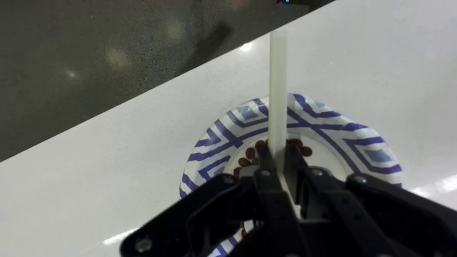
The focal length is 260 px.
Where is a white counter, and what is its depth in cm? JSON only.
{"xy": [125, 142], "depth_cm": 23.4}
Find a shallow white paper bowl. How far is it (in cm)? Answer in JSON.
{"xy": [371, 157], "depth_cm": 16.7}
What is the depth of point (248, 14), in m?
1.093
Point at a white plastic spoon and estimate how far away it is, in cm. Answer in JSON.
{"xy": [277, 89], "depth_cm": 15.0}
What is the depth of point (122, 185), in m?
0.234
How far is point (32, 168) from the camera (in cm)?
25.5
